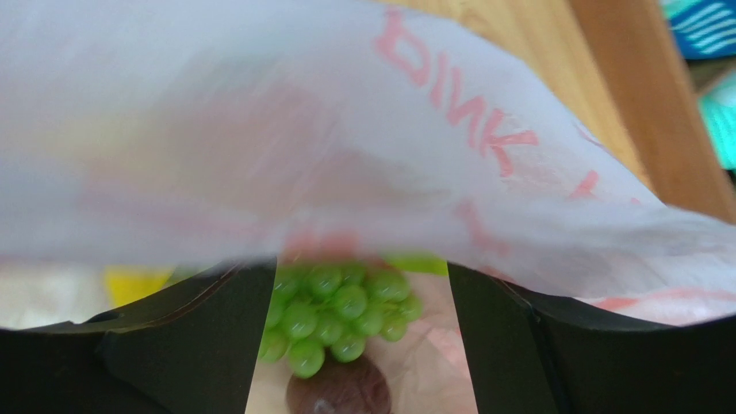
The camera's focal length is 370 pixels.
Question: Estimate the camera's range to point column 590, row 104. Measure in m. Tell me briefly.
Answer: 0.257 m.

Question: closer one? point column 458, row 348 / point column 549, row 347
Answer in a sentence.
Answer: That would be point column 549, row 347.

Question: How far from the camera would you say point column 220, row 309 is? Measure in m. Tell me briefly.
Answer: Around 0.094 m.

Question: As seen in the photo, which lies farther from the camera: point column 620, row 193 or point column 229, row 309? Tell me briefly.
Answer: Point column 620, row 193, by depth.

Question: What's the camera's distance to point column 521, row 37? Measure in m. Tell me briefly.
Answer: Close to 0.235 m.

